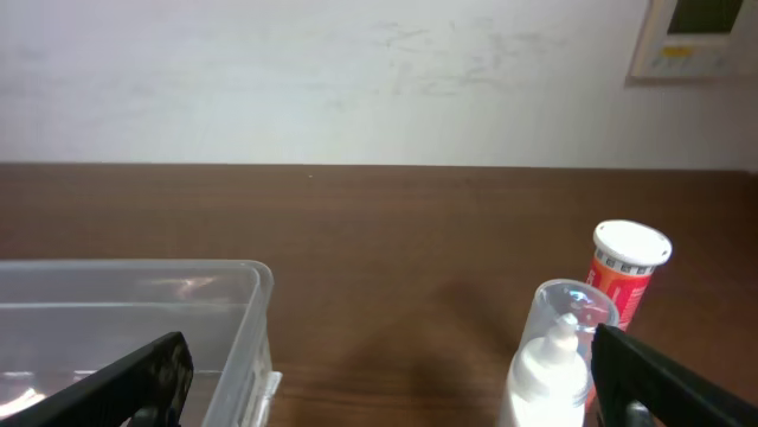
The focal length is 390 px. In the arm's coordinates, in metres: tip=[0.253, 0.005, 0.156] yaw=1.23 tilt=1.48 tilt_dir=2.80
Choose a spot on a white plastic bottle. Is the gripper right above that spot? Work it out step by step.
White plastic bottle: pixel (546, 386)
Going straight down, the gripper lands: below the picture
Error right in the picture ~ 0.070 m
Error up in the picture ~ 0.036 m
Picture right, in the arm's axes = (cos(yaw), sin(yaw)) = (cos(1.23), sin(1.23)) = (0.334, 0.942)
Picture up, in the arm's axes = (-sin(yaw), cos(yaw)) = (-0.942, 0.334)
Move = error right * picture right + error up * picture up = 0.070 * (0.334, 0.942) + 0.036 * (-0.942, 0.334) = (-0.011, 0.078) m
Target = tip + move = (0.253, 0.005) + (-0.011, 0.078) = (0.242, 0.083) m
Distance to move = sqrt((-0.011)**2 + 0.078**2) = 0.079 m
Lined up (within 0.02 m)? 0.079 >= 0.02, so no
